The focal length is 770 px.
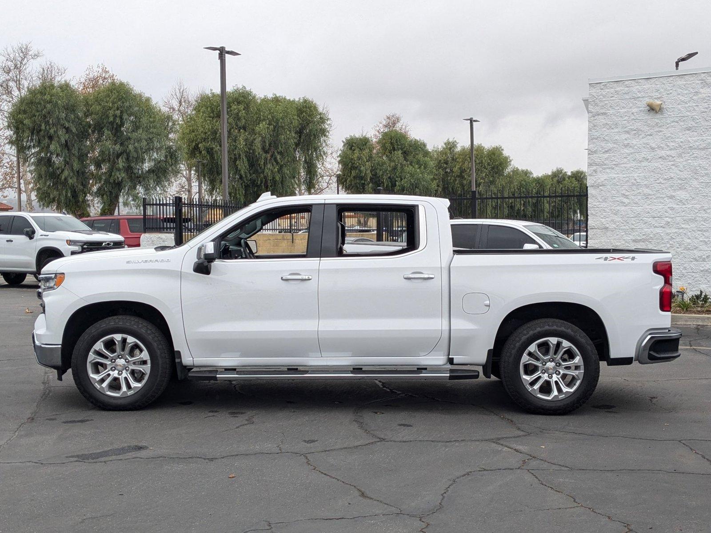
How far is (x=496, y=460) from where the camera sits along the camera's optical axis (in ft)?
17.7

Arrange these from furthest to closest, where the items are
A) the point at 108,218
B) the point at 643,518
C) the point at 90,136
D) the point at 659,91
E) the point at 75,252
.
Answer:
1. the point at 90,136
2. the point at 108,218
3. the point at 75,252
4. the point at 659,91
5. the point at 643,518

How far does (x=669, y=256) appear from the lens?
6.62 meters

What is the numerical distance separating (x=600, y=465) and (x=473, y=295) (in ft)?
6.12

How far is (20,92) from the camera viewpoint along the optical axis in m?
56.5

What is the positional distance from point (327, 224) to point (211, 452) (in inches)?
89.9

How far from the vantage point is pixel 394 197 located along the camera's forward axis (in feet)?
22.9

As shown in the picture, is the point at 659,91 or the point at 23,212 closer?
the point at 659,91

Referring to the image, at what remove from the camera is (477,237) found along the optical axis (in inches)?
476

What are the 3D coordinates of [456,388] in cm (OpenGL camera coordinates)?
(105, -127, -796)

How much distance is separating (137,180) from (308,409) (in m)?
41.9

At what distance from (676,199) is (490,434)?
10268mm

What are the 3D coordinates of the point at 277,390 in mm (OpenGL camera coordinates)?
(-803, -1268, -7863)

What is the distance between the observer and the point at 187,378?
22.2ft

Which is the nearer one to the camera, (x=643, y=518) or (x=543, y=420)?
(x=643, y=518)

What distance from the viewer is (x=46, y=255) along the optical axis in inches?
779

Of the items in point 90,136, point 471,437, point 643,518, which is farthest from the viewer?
point 90,136

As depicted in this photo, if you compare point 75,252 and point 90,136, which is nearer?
point 75,252

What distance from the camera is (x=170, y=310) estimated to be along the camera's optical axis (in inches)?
262

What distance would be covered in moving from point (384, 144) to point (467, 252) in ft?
214

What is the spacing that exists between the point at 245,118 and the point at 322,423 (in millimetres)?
46215

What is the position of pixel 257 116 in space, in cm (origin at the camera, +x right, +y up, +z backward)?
(-648, 997, -5103)

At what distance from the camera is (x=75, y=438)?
5.97 meters
